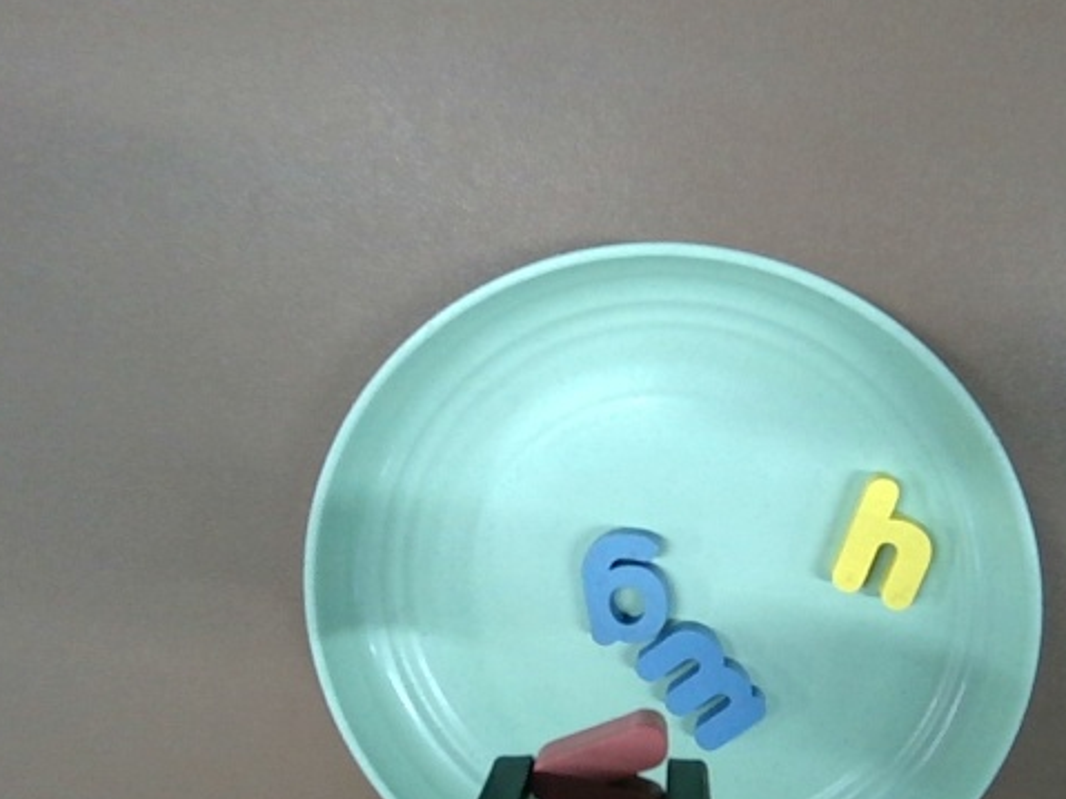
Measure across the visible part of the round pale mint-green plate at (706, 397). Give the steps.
True size ≈ 19.5 cm
Edge pixels: (315, 499), (1039, 621)
Size in pixels = √((1039 − 315)² + (621 − 499)²) = 734 px
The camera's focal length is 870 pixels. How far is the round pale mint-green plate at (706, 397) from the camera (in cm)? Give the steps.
Depth = focal length × true size / size in pixels = 870 × 19.5 / 734 = 23.1 cm
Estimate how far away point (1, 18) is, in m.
0.240
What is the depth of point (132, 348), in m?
0.259
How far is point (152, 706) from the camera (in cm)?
28.8
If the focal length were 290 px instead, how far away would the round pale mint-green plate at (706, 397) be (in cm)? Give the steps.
Depth = focal length × true size / size in pixels = 290 × 19.5 / 734 = 7.7 cm
